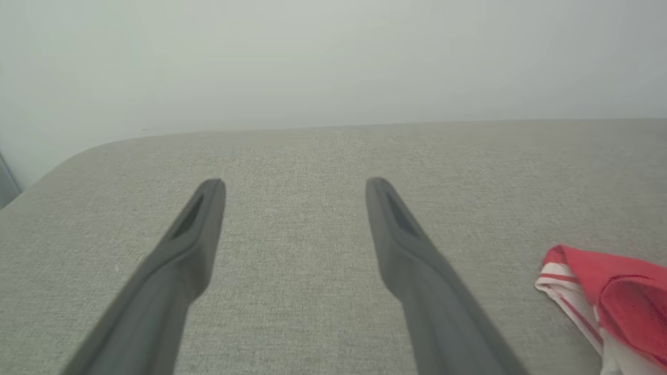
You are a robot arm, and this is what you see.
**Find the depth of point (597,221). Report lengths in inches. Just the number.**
11.3

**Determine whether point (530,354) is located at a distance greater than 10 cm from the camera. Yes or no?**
Yes.

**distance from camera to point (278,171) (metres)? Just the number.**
0.368

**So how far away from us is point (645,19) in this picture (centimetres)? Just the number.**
55.2

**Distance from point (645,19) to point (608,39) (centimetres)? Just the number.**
5.7

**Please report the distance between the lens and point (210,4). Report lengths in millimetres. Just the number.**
530

